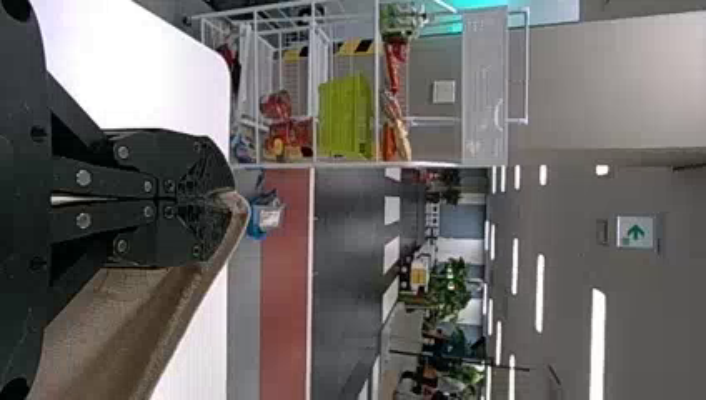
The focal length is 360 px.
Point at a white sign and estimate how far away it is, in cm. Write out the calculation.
Pixel: (636, 227)
Endpoints: (635, 217), (635, 247)
Span in the image = 247 − 217 = 30 px
Physical span ≈ 21.9 cm
Depth = focal length × physical span ÷ span in the image = 360 × 21.9 ÷ 30 = 262.8 cm
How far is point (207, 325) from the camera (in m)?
0.644
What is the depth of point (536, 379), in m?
5.886
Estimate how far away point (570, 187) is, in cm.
461.5
